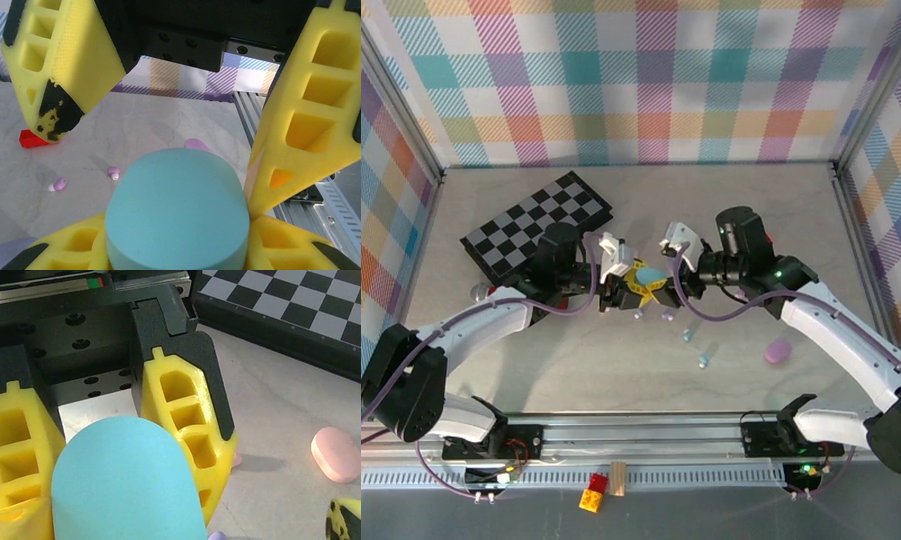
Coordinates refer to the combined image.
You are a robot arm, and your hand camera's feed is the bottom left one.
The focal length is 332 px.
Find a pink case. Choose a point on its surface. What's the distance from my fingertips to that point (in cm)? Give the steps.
Where the fingertips would meet: at (194, 517), depth: about 9.3 cm
Pink case: at (337, 453), depth: about 34.3 cm
Ahead = object depth - fingertip depth = 34.3 - 9.3 = 25.0 cm
Right of the fingertips: about 15.3 cm
Down from the fingertips: about 2.9 cm
Distance = sqrt(ahead^2 + right^2 + down^2) = sqrt(25.0^2 + 15.3^2 + 2.9^2) = 29.5 cm
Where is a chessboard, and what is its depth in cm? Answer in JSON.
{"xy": [320, 299], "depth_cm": 45.8}
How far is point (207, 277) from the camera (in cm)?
48.9
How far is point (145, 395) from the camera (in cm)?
12.1
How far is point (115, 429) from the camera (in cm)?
9.7
